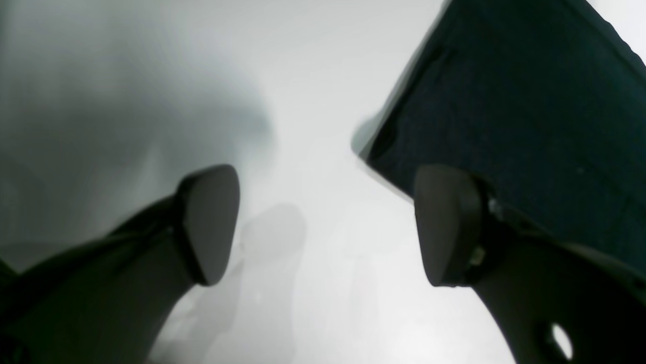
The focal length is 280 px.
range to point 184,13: 19.6 cm
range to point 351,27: 22.3 cm
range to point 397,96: 22.0 cm
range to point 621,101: 28.5 cm
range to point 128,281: 6.0 cm
